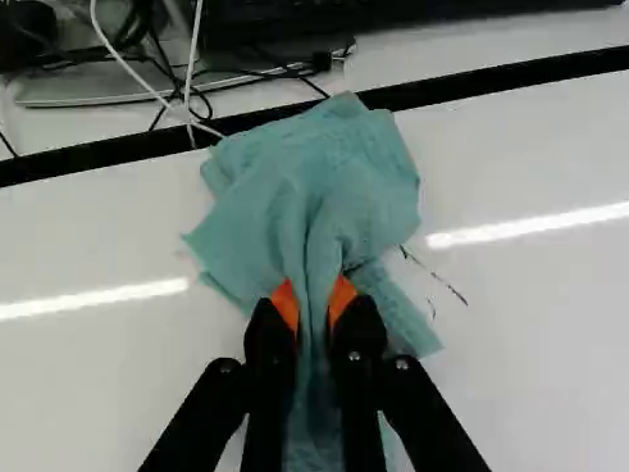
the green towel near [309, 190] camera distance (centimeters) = 18.5
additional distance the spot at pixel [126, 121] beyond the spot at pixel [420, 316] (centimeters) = 9.9
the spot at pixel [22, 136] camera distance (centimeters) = 28.5
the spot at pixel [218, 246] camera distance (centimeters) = 20.1
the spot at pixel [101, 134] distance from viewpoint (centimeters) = 28.0
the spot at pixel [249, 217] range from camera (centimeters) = 19.1
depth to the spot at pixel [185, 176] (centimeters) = 26.1
